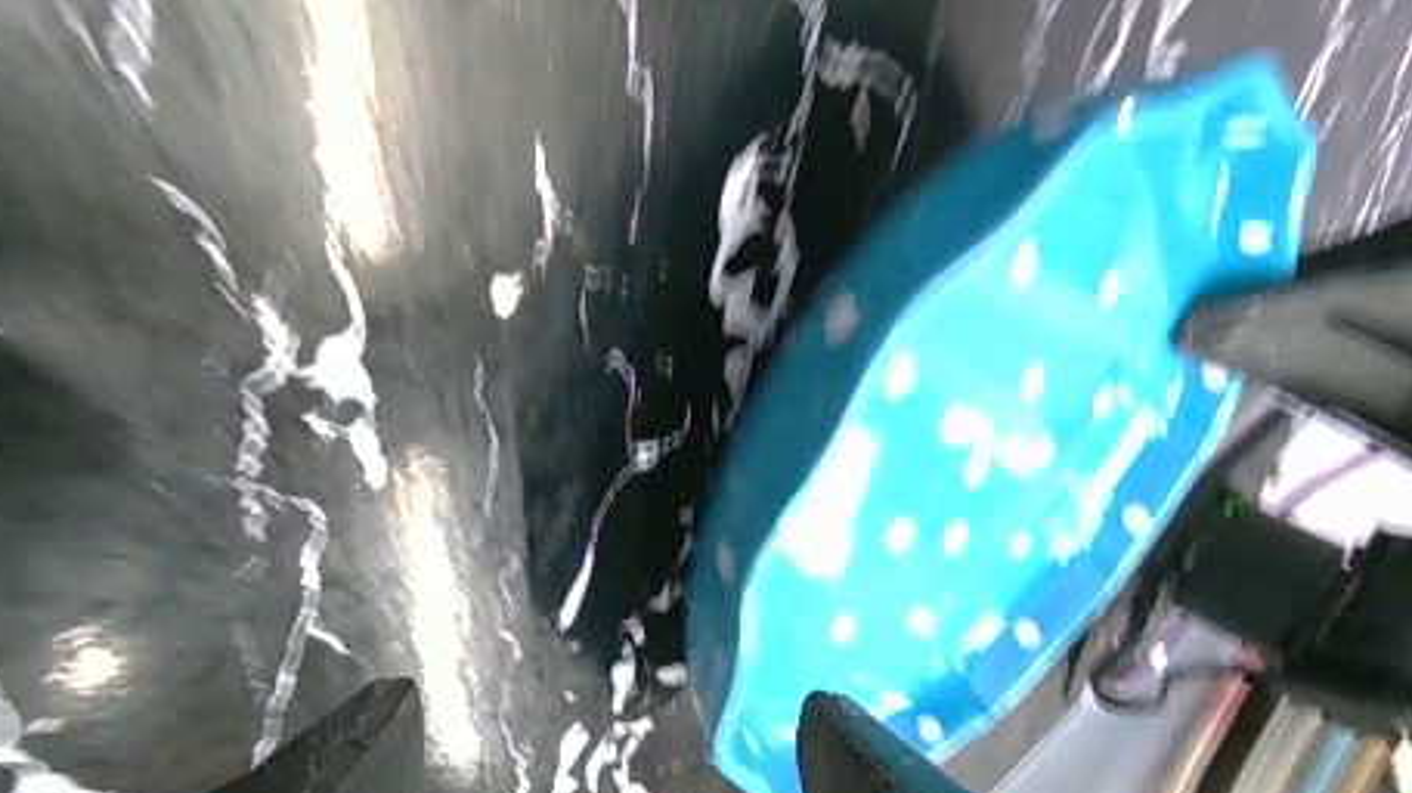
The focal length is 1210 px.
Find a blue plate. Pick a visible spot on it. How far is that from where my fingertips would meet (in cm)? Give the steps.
Where the fingertips would meet: at (611, 710), depth ≈ 14.9 cm
Blue plate: at (976, 432), depth ≈ 29.5 cm
Forward = object depth − fingertip depth = 29.5 − 14.9 = 14.6 cm
Right of the fingertips ≈ 8.7 cm
Down from the fingertips ≈ -4.9 cm
Straight-line distance = √(forward² + right² + down²) = √(14.6² + 8.7² + (-4.9)²) = 17.7 cm
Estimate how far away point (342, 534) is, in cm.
18.9
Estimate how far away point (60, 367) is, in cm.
14.3
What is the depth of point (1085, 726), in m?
0.623
